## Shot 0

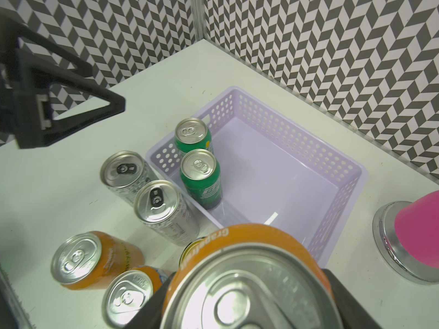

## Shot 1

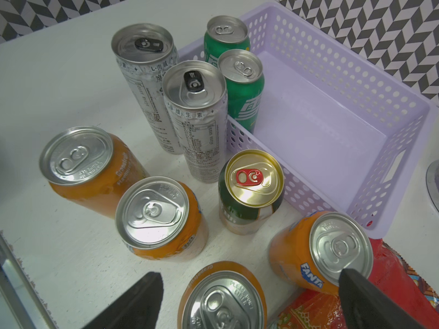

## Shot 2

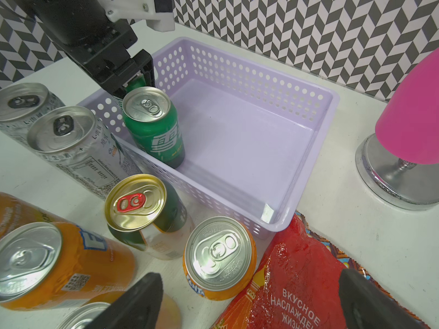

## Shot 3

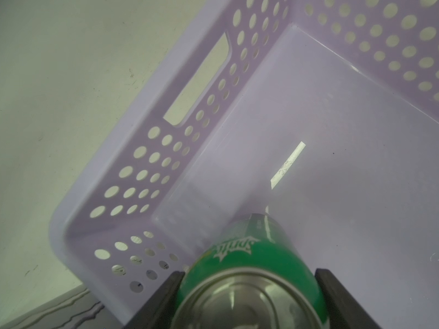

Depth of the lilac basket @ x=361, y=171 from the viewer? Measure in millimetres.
157
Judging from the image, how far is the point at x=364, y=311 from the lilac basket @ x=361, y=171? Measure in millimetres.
135
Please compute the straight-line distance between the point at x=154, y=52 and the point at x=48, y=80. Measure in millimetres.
123
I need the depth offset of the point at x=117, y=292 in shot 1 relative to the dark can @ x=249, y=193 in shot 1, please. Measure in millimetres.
61
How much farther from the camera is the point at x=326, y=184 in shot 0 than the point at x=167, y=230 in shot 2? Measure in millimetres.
204
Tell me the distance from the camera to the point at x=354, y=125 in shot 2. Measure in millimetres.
363
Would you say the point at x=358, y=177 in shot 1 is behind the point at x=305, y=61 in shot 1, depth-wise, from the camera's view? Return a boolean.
false
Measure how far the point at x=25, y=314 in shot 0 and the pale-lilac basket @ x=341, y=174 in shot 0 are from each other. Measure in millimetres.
574
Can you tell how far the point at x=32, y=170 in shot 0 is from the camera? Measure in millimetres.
418
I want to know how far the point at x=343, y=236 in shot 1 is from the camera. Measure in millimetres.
141
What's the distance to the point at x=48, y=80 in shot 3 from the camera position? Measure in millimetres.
224
